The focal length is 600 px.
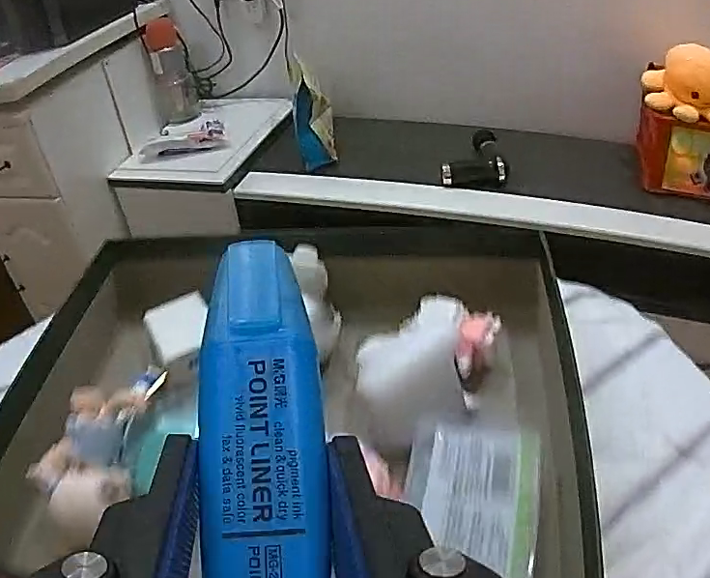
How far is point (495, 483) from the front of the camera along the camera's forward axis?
237mm

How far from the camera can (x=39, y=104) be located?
0.973 m

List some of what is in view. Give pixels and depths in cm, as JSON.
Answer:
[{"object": "blue highlighter", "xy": [265, 466], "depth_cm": 10.3}]

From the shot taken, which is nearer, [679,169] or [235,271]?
[235,271]

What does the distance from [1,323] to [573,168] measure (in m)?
1.534

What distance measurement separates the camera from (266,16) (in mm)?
1248

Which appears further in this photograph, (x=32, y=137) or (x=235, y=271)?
(x=32, y=137)

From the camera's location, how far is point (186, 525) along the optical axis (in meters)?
0.092

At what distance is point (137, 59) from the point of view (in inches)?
48.30

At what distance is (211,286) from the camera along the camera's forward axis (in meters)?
0.373

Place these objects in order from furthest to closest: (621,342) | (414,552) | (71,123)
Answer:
(71,123), (621,342), (414,552)

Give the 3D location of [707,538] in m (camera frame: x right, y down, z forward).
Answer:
(0.174, 0.115, 0.231)

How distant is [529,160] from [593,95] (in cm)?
22.8

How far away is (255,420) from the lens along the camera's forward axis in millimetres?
108

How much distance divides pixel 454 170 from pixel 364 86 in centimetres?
37.9

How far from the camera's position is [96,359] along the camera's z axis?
34.5 cm

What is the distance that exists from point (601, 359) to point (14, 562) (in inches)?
13.32

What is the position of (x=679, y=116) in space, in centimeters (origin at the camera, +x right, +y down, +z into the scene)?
(58.3, -30.0, 91.2)
